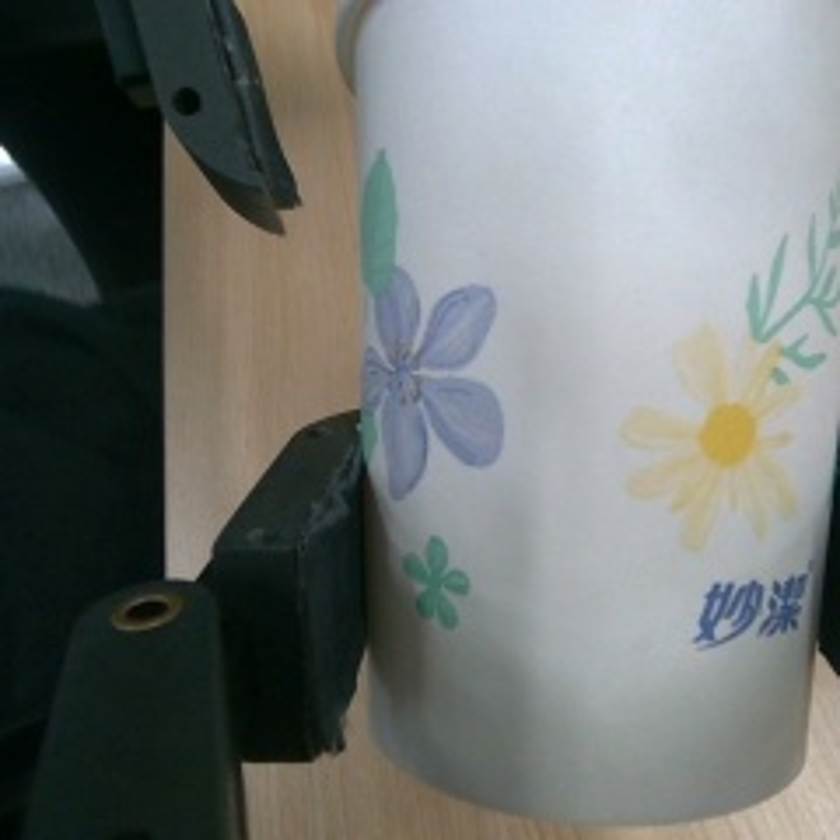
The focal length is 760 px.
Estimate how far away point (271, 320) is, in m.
0.237
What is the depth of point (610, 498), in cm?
7.1
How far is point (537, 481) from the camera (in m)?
0.072
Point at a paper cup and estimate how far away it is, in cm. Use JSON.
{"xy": [607, 145], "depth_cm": 6.6}
